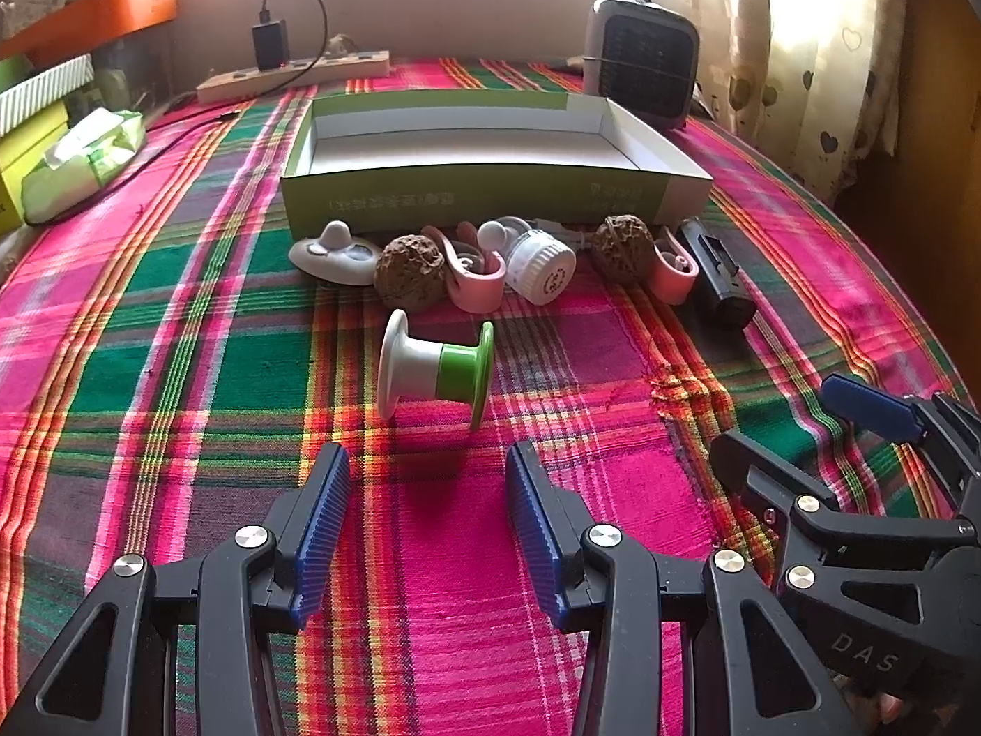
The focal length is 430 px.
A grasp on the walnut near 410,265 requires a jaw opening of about 26mm.
